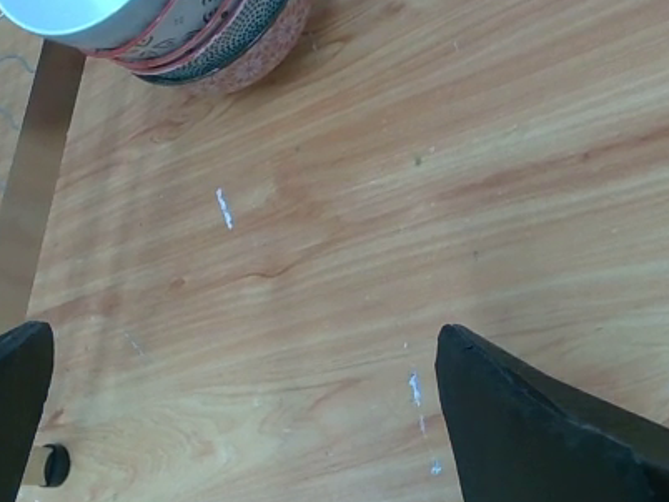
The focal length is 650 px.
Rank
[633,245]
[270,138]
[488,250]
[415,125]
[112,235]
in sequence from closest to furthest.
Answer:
[633,245]
[488,250]
[415,125]
[270,138]
[112,235]

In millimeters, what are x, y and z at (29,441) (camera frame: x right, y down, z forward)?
(-65, 41, 131)

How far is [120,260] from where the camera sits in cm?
37.1

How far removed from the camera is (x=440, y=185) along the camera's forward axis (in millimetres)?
298

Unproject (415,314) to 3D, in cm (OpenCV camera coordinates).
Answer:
(3.4, 2.8, 28.6)

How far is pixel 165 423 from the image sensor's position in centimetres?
32.4

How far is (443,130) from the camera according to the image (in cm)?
30.5

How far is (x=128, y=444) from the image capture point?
1.084ft

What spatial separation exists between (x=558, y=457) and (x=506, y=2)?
0.265m

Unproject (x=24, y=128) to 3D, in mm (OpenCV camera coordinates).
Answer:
(-161, -64, 321)

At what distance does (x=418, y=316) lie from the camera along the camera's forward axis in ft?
0.934

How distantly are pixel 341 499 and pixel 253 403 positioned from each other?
0.062m

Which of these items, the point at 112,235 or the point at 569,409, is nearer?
the point at 569,409

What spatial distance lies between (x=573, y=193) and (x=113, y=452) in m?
0.258

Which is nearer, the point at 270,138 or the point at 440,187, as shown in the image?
the point at 440,187

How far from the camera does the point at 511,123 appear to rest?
11.48 inches

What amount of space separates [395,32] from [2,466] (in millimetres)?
280

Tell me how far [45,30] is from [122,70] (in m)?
0.162

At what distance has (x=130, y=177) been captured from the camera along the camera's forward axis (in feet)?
1.267

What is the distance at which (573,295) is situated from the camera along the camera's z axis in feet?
0.855

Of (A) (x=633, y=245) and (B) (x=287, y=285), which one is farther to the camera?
(B) (x=287, y=285)

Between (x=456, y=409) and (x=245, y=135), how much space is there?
25.0 cm

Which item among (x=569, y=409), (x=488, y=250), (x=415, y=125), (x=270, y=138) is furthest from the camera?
(x=270, y=138)
